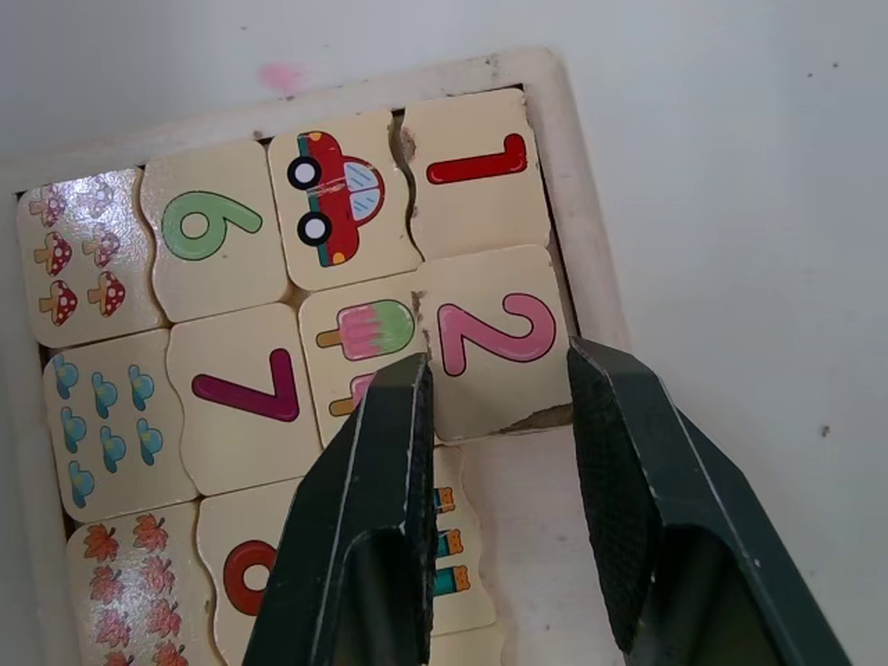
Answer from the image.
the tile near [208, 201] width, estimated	1 in.
